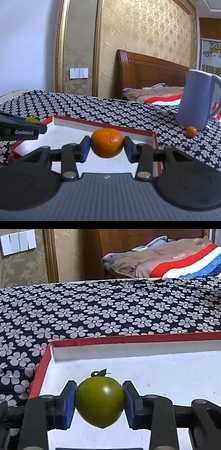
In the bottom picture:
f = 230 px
What does the green tomato seen at (x=100, y=401) measure across?

1.3 in

